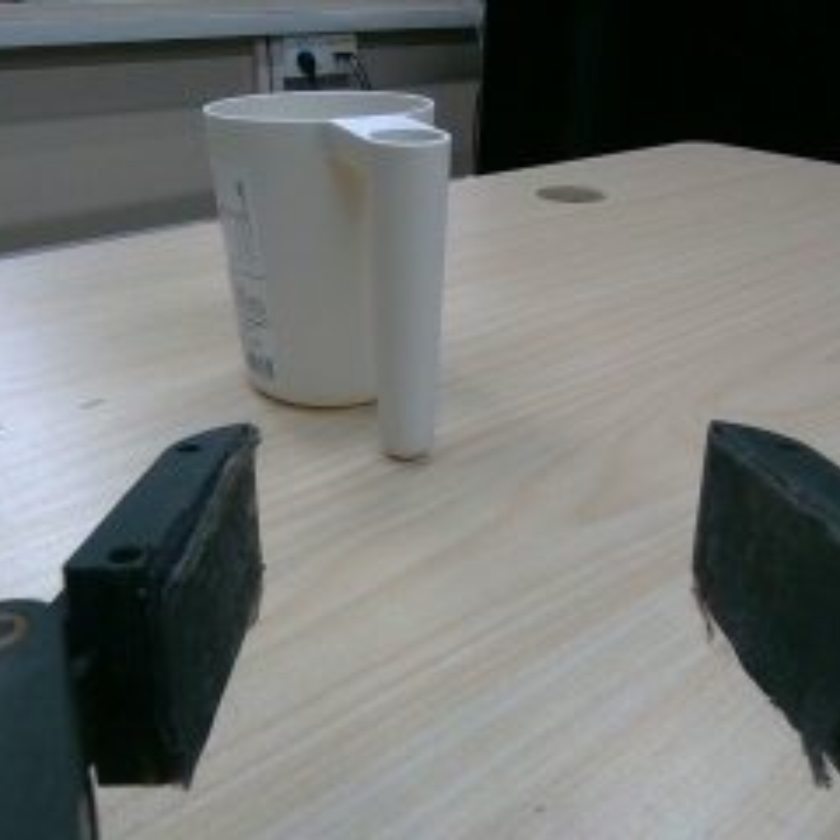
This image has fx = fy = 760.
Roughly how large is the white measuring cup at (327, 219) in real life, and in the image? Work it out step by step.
Actual span ≈ 11.6 cm
Edges: (327, 92), (327, 407)
Apparent span = 407 - 92 = 315 px
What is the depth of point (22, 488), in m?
0.23
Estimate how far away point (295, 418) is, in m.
0.26
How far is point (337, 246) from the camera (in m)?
0.23
